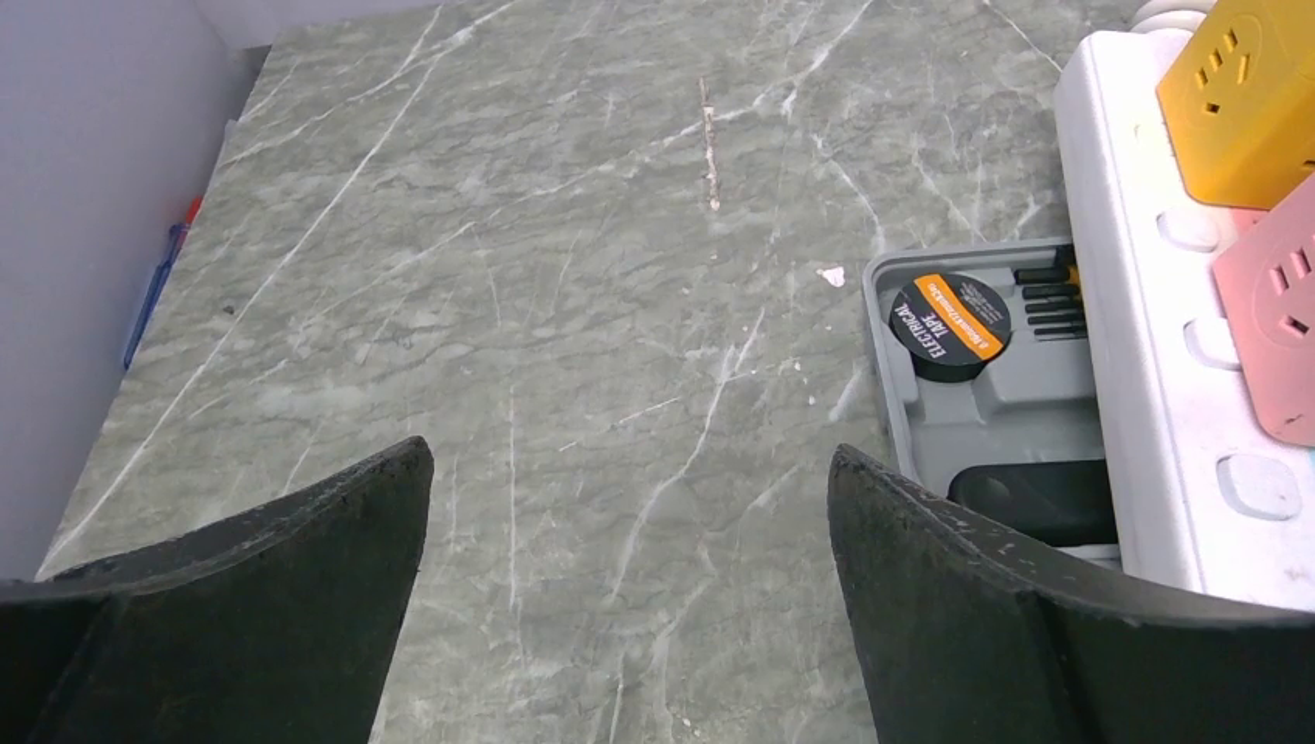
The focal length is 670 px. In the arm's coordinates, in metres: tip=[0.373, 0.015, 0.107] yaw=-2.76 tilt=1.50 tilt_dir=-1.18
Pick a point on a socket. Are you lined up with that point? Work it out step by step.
Socket: pixel (1263, 267)
Going straight down, the gripper lands at: (673, 585)
Gap right in the picture ≈ 0.162 m
Gap up in the picture ≈ 0.050 m
Picture right, in the arm's axes = (cos(yaw), sin(yaw)) = (cos(-2.76), sin(-2.76)) = (-0.928, -0.372)
Picture up, in the arm's axes = (-sin(yaw), cos(yaw)) = (0.372, -0.928)
Move = gap right × picture right + gap up × picture up = 0.162 × (-0.928, -0.372) + 0.050 × (0.372, -0.928) = (-0.132, -0.107) m
Target = tip + move = (0.373, 0.015) + (-0.132, -0.107) = (0.241, -0.092) m
Distance to move = √((-0.132)² + (-0.107)²) = 0.170 m
Lined up (within 0.02 m)? 0.170 ≥ 0.02, so no
